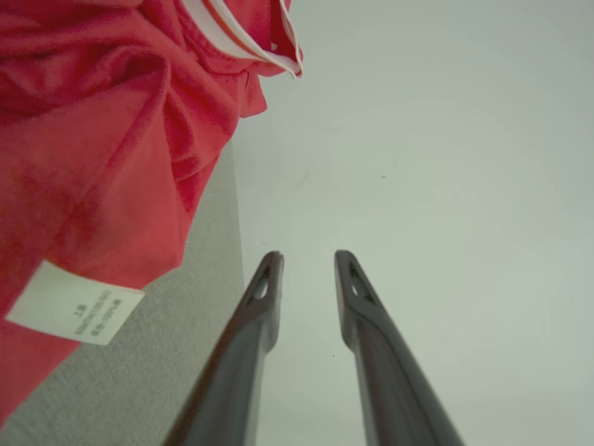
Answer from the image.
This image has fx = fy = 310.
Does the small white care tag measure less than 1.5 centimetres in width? no
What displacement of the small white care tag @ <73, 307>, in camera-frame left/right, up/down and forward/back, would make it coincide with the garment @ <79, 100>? 0.9 centimetres right; 6.2 centimetres up; 1.1 centimetres back
